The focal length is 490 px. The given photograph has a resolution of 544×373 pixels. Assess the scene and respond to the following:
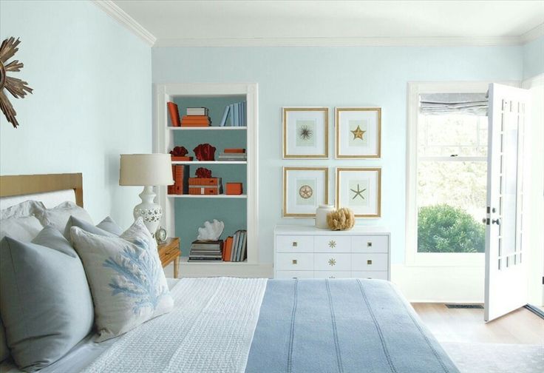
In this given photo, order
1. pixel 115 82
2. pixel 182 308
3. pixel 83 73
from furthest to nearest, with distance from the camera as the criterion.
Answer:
pixel 115 82, pixel 83 73, pixel 182 308

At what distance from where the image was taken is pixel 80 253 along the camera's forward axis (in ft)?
6.15

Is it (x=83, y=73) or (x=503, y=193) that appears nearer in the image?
(x=83, y=73)

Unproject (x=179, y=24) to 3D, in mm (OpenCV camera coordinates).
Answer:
(-795, -1390, 4207)

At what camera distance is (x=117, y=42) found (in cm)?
382

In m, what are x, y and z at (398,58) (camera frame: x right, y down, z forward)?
(1.19, -1.21, 4.66)

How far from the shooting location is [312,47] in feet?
15.4

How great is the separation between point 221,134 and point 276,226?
1.18 m

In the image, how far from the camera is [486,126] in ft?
16.3

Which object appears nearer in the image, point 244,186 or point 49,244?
point 49,244

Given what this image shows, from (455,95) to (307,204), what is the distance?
6.07 feet

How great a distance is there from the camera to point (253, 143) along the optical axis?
4.71m

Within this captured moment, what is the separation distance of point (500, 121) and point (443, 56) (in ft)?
3.16

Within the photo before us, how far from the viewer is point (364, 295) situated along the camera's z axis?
7.98 ft

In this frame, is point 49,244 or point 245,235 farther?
point 245,235

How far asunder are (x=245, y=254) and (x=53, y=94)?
8.38ft

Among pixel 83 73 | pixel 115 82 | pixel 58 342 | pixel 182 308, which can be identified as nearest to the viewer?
pixel 58 342

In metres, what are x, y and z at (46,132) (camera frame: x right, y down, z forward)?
(-1.25, -0.30, 2.73)

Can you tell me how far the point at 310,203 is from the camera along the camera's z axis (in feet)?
15.6

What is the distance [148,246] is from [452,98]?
3849 millimetres

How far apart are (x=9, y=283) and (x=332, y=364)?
3.54ft

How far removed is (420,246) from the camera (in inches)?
204

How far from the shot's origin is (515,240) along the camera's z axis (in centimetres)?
432
